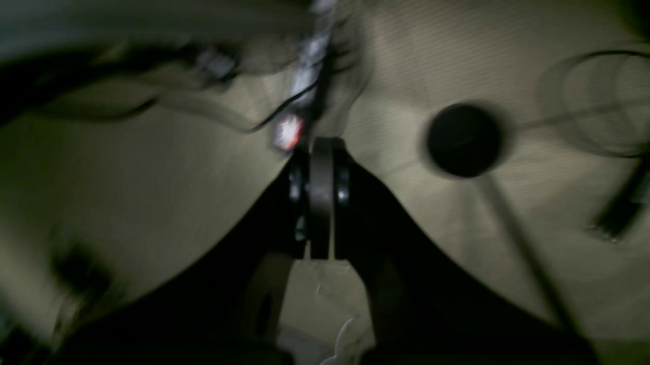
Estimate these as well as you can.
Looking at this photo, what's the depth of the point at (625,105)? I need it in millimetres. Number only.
273
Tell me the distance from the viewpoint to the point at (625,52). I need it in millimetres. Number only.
260
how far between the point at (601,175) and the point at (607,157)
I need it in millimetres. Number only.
20
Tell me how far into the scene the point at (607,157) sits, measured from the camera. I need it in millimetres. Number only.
293
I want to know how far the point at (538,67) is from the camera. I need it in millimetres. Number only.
280
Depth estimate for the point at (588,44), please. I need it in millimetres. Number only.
263
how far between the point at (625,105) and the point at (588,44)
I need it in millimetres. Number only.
74
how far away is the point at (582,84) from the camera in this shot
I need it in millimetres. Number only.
276
